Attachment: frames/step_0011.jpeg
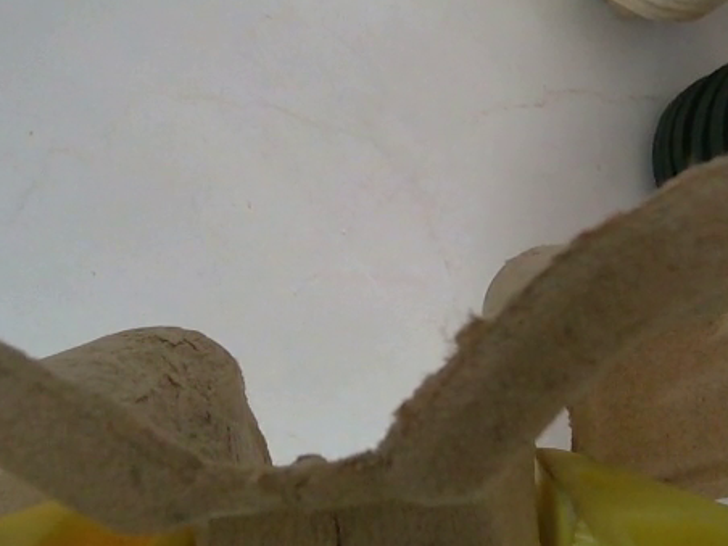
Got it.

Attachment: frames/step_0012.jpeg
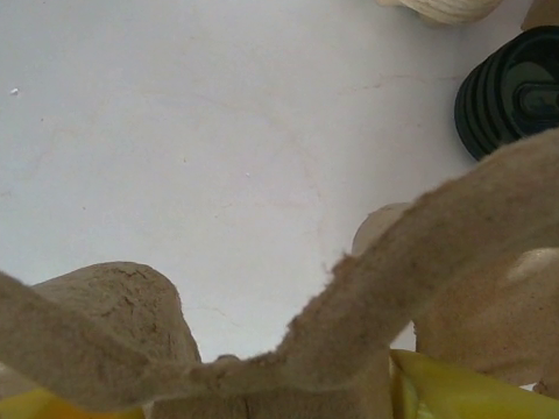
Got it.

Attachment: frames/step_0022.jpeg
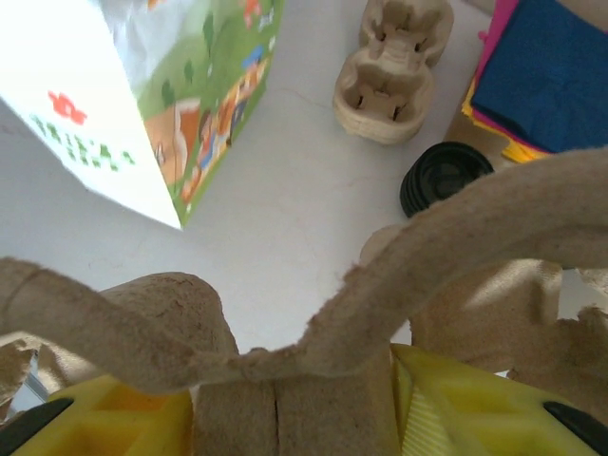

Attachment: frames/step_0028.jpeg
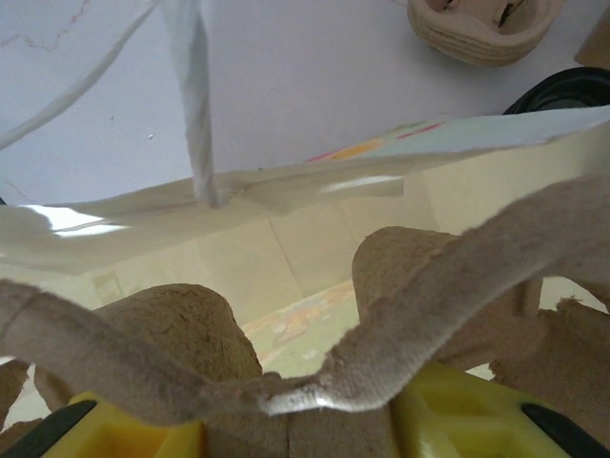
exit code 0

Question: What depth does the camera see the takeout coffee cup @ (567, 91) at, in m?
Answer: 0.259 m

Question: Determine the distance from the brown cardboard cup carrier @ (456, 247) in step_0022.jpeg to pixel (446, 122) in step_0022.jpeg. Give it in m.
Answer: 0.475 m

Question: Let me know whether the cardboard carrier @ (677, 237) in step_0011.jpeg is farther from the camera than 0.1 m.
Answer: no

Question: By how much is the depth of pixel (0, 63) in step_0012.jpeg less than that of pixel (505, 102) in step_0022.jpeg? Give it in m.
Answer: 0.092 m

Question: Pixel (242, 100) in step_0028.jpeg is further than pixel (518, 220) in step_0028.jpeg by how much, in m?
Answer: 0.302 m

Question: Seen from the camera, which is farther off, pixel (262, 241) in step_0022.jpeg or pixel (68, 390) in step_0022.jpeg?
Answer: pixel (262, 241) in step_0022.jpeg

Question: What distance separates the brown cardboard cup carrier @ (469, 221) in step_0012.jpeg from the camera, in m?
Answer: 0.057 m

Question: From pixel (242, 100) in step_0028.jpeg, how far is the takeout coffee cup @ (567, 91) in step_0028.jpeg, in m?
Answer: 0.266 m

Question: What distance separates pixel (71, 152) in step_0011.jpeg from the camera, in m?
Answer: 0.291 m

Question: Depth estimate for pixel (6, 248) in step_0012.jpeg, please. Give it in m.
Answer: 0.303 m

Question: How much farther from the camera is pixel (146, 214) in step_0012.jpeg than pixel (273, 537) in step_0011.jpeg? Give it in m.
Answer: 0.251 m

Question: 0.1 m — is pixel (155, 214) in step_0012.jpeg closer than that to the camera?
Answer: no

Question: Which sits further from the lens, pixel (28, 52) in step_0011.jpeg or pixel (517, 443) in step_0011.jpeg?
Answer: pixel (28, 52) in step_0011.jpeg

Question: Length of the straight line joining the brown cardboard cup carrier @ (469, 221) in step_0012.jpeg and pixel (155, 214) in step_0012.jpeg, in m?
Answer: 0.281 m

